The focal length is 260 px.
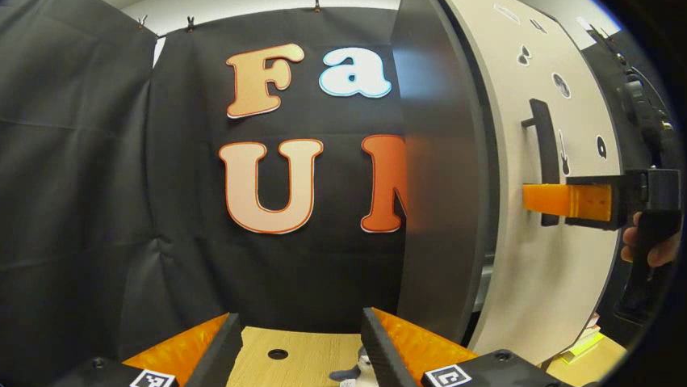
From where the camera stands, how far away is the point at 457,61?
27.4 centimetres

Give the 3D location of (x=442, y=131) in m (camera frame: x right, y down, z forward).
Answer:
(0.156, -0.108, 0.375)

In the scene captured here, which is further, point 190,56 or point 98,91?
point 190,56

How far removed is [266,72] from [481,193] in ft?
2.579

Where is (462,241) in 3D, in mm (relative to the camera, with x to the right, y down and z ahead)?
(159, 69, 316)

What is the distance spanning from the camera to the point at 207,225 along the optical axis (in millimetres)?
760

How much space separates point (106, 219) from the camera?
508 mm

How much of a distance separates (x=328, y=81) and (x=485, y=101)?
621mm

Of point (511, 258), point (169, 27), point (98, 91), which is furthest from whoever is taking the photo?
point (169, 27)

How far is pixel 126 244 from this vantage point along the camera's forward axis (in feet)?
1.851

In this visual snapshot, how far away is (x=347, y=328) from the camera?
736 mm

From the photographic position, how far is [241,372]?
48.0 cm

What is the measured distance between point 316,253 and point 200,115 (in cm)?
64.4

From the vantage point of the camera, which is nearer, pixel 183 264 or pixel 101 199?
pixel 101 199

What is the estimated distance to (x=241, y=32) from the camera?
773 millimetres

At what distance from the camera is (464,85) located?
273mm

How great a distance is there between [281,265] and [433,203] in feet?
1.673

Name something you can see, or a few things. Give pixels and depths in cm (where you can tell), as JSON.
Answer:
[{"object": "small penguin toy", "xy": [362, 385], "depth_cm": 37.8}, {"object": "cabinet", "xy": [438, 172], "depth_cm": 40.5}, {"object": "handle", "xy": [543, 162]}]
